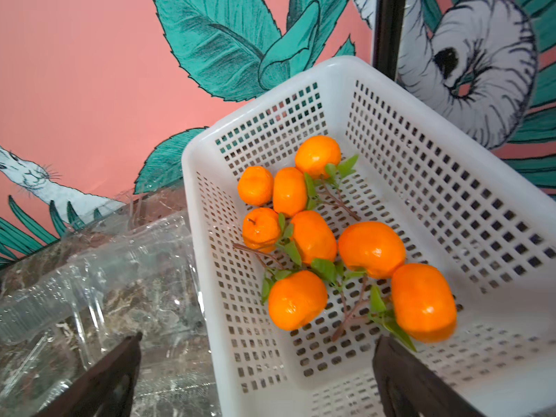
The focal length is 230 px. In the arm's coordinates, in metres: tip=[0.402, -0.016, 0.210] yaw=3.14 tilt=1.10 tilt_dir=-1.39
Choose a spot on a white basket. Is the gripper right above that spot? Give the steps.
White basket: pixel (467, 202)
Where the gripper would land: (319, 372)
Error right in the picture ≈ 0.156 m
Error up in the picture ≈ 0.115 m
Picture right, in the arm's axes = (cos(yaw), sin(yaw)) = (cos(3.14), sin(3.14)) = (-1.000, 0.002)
Picture up, in the arm's axes = (-sin(yaw), cos(yaw)) = (-0.002, -1.000)
Move = error right · picture right + error up · picture up = 0.156 · (-1.000, 0.002) + 0.115 · (-0.002, -1.000) = (-0.156, -0.115) m
Target = tip + move = (0.402, -0.016) + (-0.156, -0.115) = (0.246, -0.131) m
Length of the move = √((-0.156)² + (-0.115)²) = 0.194 m
Lined up (within 0.02 m)? 0.194 ≥ 0.02, so no
